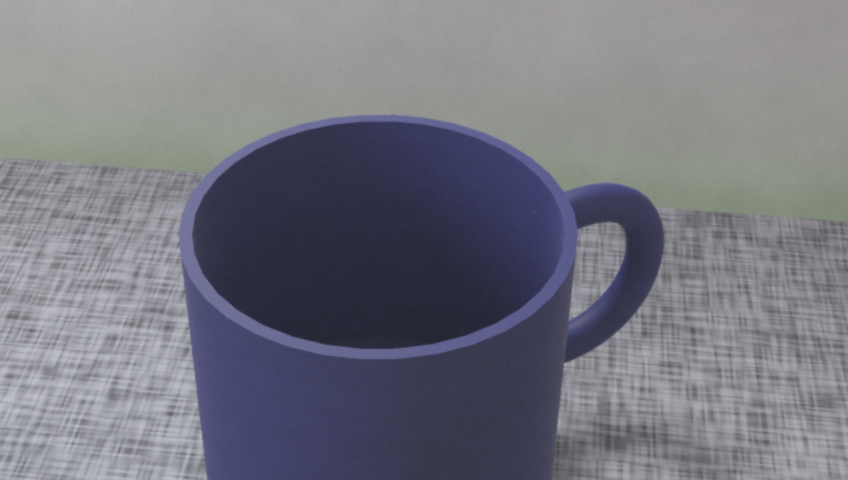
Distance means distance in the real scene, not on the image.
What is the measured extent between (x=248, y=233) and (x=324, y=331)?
0.05m

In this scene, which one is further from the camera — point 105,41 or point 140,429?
point 105,41

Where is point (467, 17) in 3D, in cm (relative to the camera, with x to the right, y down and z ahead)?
(1.4, -7.4, 46.6)

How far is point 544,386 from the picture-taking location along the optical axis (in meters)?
0.32

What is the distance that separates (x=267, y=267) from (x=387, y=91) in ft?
0.45

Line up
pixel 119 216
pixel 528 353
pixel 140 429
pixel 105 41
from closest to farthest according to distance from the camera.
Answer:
pixel 528 353 < pixel 140 429 < pixel 119 216 < pixel 105 41

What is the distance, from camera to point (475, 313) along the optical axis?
38.1 cm

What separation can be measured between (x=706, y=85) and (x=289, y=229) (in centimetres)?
17.7

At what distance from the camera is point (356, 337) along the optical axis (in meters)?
0.40

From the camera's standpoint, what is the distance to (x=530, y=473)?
1.088ft

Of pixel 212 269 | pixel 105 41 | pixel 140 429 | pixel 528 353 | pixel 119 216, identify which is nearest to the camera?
pixel 528 353

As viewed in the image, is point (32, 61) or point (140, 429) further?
point (32, 61)

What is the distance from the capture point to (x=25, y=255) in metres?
0.43

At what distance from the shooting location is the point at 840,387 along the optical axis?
39.4 centimetres

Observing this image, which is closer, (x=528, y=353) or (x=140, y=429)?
(x=528, y=353)

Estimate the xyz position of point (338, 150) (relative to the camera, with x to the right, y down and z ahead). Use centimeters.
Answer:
(-2.2, -2.3, 35.6)

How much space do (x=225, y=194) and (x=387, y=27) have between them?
0.497ft

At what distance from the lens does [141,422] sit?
37.9cm

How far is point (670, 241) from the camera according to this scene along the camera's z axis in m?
0.45

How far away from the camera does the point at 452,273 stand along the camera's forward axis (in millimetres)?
377

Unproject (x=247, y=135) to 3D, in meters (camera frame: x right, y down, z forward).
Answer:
(-0.064, -0.038, 0.505)

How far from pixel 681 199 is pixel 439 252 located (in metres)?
0.16

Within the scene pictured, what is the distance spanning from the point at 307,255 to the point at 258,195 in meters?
0.03
